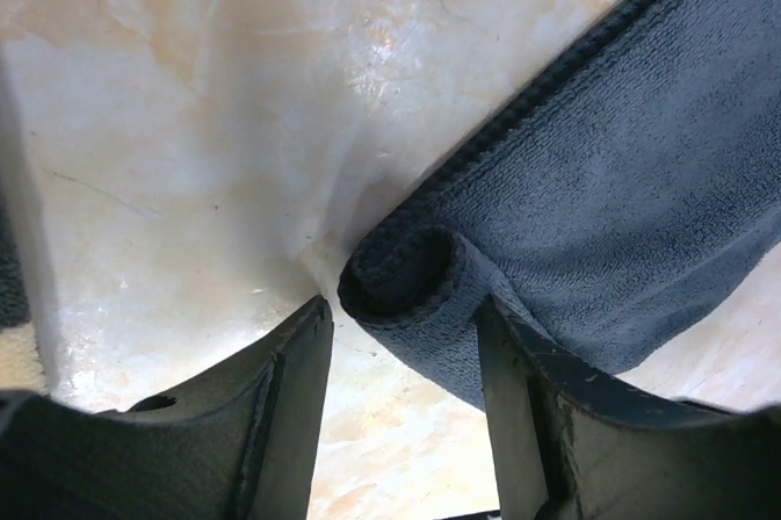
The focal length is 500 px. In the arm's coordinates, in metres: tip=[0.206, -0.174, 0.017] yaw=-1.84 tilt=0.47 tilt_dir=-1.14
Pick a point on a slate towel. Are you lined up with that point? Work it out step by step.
Slate towel: pixel (692, 130)
Going straight down, the gripper lands at: (401, 306)
Gap right in the picture ≈ 0.095 m
Gap up in the picture ≈ 0.043 m
Picture right, in the arm's axes = (cos(yaw), sin(yaw)) = (cos(-1.84), sin(-1.84)) = (-0.266, -0.964)
Picture up, in the arm's axes = (-sin(yaw), cos(yaw)) = (0.964, -0.266)
Move = gap right × picture right + gap up × picture up = 0.095 × (-0.266, -0.964) + 0.043 × (0.964, -0.266) = (0.016, -0.103) m
Target = tip + move = (0.206, -0.174) + (0.016, -0.103) = (0.222, -0.277) m
Distance to move = √(0.016² + (-0.103)²) = 0.104 m
Lined up (within 0.02 m)? 0.104 ≥ 0.02, so no
